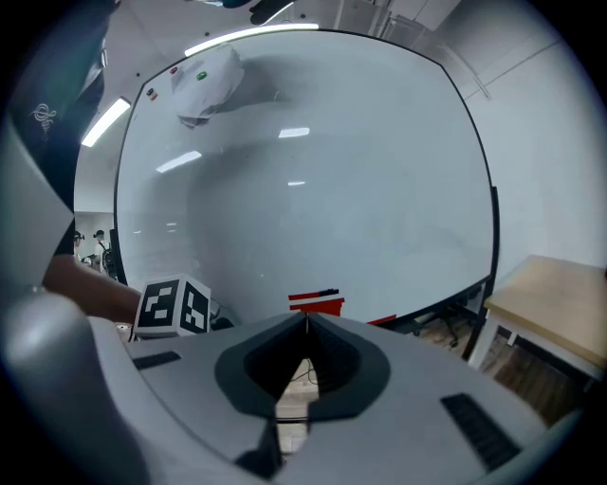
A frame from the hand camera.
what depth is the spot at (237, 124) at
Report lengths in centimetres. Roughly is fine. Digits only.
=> 22
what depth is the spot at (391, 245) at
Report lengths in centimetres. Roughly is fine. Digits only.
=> 25
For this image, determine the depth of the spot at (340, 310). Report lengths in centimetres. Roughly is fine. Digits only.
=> 26
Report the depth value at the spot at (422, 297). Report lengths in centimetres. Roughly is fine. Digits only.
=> 27
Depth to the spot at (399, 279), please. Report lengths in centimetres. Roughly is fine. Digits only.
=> 26
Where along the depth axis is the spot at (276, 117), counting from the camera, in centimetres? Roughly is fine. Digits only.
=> 22
